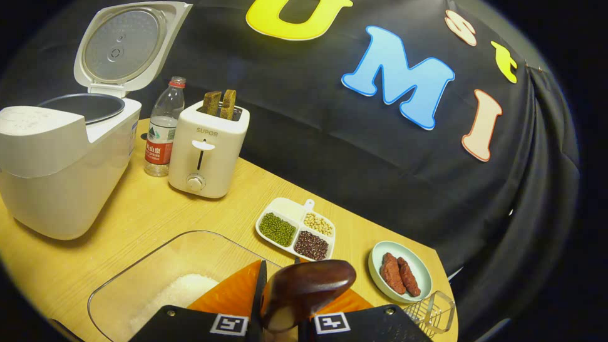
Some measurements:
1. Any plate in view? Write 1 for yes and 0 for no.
1
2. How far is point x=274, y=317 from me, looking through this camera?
~7 cm
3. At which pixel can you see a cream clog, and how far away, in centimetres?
This photo doesn't show any cream clog.
